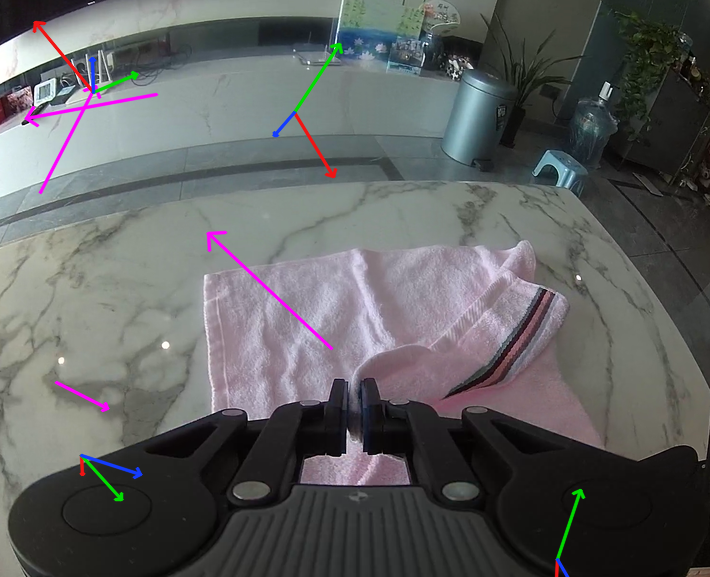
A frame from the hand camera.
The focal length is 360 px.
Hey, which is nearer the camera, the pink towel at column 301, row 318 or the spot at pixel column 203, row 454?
the spot at pixel column 203, row 454
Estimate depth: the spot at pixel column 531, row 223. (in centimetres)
51.0 centimeters
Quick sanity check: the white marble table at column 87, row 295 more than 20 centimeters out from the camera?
yes
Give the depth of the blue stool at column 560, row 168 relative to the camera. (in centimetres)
139.1 centimeters
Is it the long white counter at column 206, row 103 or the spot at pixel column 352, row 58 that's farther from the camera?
the spot at pixel column 352, row 58
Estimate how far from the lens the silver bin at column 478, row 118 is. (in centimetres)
127.3 centimeters
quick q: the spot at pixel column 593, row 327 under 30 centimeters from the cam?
no
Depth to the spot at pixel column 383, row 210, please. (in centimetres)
46.3 centimeters
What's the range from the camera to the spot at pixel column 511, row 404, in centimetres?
27.5 centimeters
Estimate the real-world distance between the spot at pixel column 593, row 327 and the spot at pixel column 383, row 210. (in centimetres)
31.9 centimeters
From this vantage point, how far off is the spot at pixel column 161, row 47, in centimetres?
105.4 centimeters
